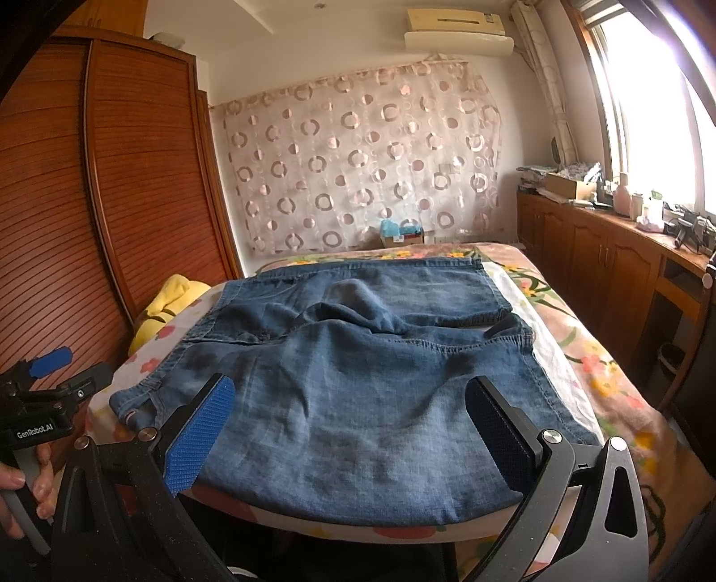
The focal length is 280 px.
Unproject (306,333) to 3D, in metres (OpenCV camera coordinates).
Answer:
(-0.050, 0.041, 0.310)

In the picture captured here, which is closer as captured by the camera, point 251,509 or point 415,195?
point 251,509

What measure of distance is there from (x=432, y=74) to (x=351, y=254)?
62.61 inches

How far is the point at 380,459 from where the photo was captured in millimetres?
185

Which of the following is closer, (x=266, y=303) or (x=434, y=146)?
(x=266, y=303)

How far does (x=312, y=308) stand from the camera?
0.365m

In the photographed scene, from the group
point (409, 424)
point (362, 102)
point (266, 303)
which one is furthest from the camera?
point (362, 102)

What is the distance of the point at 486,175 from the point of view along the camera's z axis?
5.971ft

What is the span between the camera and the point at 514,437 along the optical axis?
0.209 ft

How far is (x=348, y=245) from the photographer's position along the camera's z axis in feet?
7.443

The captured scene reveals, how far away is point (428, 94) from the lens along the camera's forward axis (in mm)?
1624

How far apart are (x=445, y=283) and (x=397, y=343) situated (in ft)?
0.684

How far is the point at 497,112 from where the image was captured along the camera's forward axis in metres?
1.586

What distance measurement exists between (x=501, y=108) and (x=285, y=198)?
1968 mm

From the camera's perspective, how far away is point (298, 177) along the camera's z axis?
206.1 cm

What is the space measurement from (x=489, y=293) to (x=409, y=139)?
187.8cm

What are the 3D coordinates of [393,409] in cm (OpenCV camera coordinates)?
(4.0, 10.7, 24.5)
